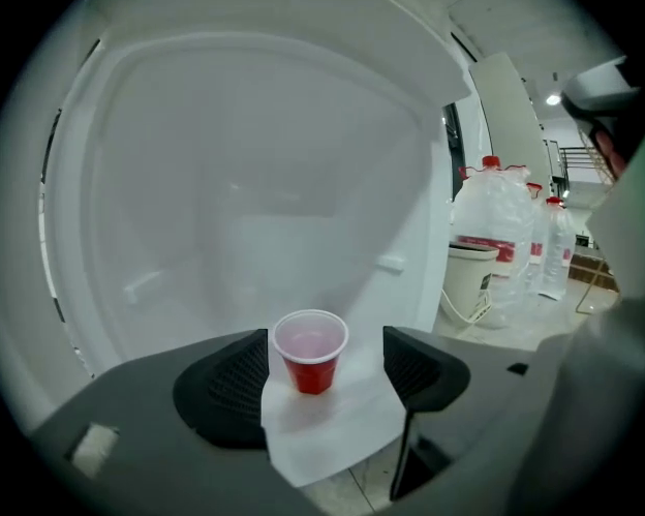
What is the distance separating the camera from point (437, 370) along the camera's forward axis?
0.04 meters

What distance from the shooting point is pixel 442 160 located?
0.11 metres

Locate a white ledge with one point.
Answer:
(334,430)

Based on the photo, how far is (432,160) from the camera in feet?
0.38

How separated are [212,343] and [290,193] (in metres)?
0.22

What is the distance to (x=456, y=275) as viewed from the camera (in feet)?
0.81

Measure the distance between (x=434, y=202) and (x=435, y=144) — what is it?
5.8cm

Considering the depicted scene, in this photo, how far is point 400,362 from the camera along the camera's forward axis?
0.216 feet

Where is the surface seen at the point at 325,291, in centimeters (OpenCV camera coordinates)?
(0.4, 5.9, 27.3)

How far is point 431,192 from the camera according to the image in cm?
12.5

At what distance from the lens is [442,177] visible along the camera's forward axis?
0.12 meters

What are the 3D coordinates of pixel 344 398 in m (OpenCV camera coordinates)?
(0.027, 0.180, 0.160)

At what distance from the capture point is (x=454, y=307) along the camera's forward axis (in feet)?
0.81

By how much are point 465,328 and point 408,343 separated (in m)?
0.33

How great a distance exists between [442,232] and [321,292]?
0.21m

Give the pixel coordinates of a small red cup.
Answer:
[310, 356]
